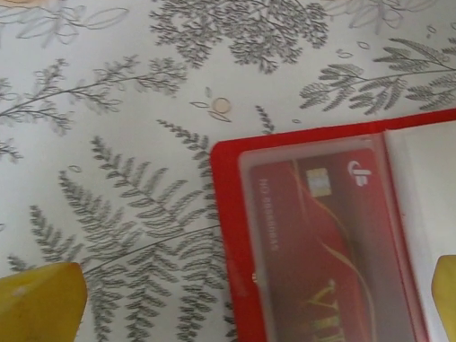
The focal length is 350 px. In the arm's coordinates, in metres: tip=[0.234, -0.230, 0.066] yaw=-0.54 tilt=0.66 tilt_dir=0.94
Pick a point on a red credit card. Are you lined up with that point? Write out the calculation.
Red credit card: at (333, 296)
Going straight down, the gripper lands at: (250, 261)
Error right in the picture ≈ 0.032 m
Error up in the picture ≈ -0.014 m
Picture right, in the arm's axes = (cos(yaw), sin(yaw)) = (cos(-0.54), sin(-0.54)) = (0.858, -0.514)
Picture up, in the arm's axes = (-sin(yaw), cos(yaw)) = (0.514, 0.858)
Move = error right × picture right + error up × picture up = 0.032 × (0.858, -0.514) + (-0.014) × (0.514, 0.858) = (0.020, -0.028) m
New position = tip + move = (0.234, -0.230) + (0.020, -0.028) = (0.254, -0.258) m
Distance to move = √(0.020² + (-0.028)²) = 0.034 m
Lined up (within 0.02 m)? 0.034 ≥ 0.02, so no
